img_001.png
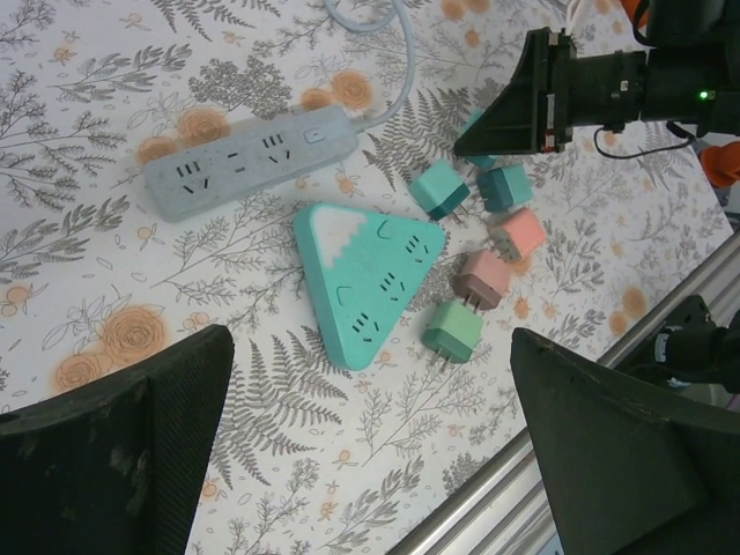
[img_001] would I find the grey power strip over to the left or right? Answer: left
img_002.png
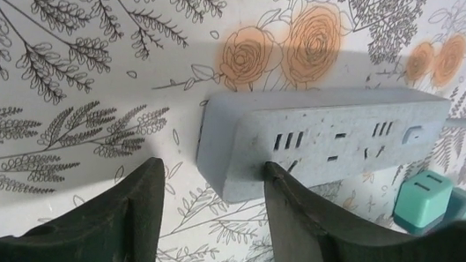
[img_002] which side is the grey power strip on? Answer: right
